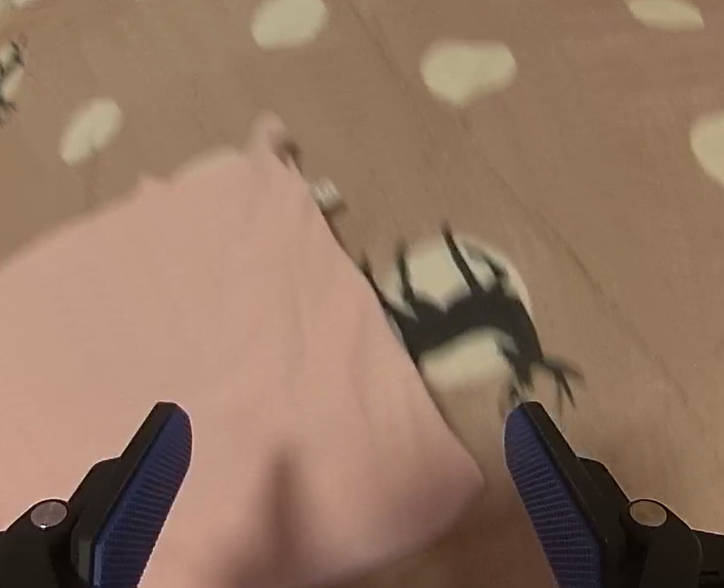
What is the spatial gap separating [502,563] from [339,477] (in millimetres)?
70

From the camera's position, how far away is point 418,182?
0.899 feet

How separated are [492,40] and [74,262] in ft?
1.079

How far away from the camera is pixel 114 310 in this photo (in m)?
0.266

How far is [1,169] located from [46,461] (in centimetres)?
34.2

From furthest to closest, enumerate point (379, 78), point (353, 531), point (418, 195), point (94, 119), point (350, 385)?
point (94, 119) > point (379, 78) > point (418, 195) > point (350, 385) > point (353, 531)

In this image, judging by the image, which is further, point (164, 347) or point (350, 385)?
point (164, 347)

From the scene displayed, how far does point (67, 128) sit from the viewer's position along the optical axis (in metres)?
0.413

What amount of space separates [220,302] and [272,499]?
0.347ft

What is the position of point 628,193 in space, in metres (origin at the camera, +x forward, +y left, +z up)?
(0.239, -0.137, 0.050)

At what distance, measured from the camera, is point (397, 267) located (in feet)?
0.799

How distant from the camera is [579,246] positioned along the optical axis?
0.752 ft

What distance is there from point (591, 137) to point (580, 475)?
0.775 feet

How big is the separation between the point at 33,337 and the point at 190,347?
4.77 inches

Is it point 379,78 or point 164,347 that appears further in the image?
point 379,78

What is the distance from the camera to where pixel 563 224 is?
238mm

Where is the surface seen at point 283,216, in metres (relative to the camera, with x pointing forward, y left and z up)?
(0.282, 0.043, 0.043)

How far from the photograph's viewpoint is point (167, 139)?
36.3cm

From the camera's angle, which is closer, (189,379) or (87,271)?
(189,379)

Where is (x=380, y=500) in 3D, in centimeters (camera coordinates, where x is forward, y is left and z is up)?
(18.4, -0.7, -7.7)

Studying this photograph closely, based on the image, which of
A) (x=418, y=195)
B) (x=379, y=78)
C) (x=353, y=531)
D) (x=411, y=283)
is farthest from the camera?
(x=379, y=78)

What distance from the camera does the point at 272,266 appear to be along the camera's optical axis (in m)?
0.262

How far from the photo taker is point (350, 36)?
0.381 m
